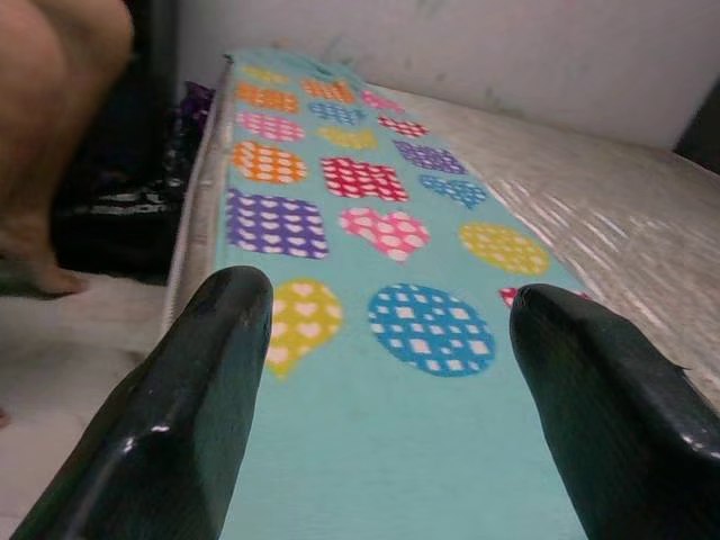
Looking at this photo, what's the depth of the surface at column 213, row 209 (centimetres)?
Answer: 54.3 centimetres
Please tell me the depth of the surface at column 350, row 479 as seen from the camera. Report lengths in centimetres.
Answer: 30.0 centimetres
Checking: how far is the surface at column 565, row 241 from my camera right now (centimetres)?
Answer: 74.6 centimetres
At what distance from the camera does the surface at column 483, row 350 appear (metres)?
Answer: 0.450 metres
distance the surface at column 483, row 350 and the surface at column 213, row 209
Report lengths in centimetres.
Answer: 34.5 centimetres
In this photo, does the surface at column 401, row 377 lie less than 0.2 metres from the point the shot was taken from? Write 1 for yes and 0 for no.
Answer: 0
